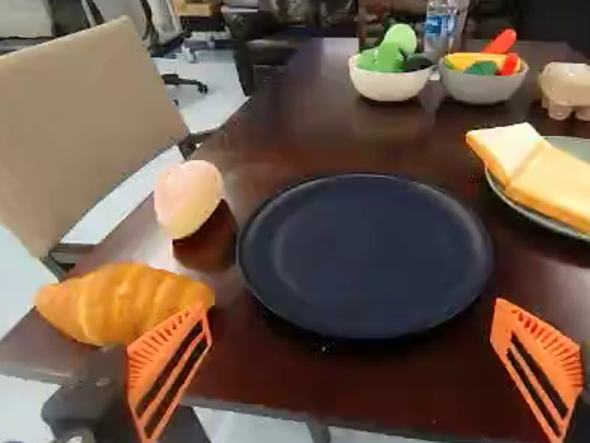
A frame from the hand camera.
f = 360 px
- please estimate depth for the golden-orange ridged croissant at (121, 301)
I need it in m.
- 0.299 m
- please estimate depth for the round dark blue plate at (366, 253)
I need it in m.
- 0.361 m
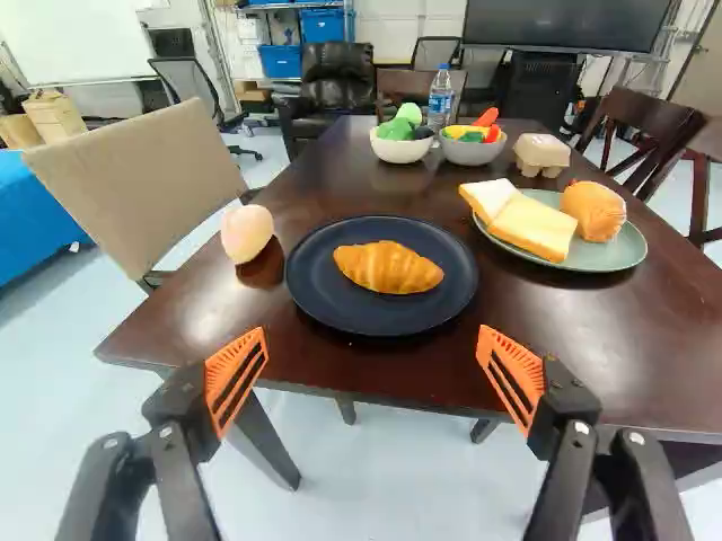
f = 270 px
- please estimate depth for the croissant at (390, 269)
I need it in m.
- 0.319 m
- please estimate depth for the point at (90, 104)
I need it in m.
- 3.889 m
